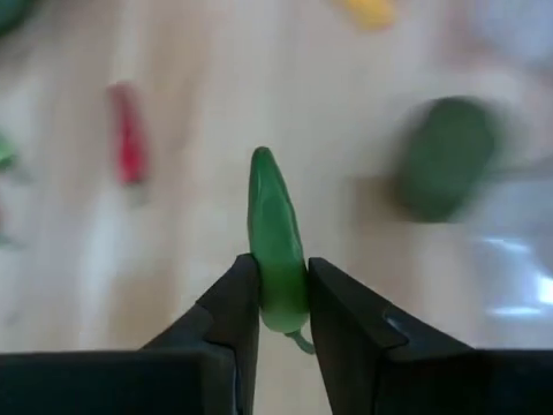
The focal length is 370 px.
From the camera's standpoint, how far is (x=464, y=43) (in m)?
0.25

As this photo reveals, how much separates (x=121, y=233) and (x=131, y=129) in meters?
0.05

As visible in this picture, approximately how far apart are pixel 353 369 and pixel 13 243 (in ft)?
0.58

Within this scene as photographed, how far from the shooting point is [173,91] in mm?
201

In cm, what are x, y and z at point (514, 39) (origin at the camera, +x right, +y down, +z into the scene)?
(15.4, -10.9, 25.4)

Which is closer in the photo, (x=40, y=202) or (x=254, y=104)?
(x=40, y=202)

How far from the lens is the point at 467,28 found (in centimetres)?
24.7

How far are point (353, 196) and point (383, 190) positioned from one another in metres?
0.02

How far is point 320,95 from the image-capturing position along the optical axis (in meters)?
0.22

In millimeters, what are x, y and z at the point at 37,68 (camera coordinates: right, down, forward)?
(-125, -73, 186)

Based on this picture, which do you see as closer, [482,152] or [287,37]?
[482,152]

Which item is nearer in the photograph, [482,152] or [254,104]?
[482,152]

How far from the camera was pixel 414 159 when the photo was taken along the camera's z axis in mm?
186

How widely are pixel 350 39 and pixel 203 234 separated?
0.479 ft

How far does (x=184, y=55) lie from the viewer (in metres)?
0.20

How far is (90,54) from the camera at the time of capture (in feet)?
0.63

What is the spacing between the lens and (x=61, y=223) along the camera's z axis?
17.9cm

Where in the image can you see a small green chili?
[273,241]
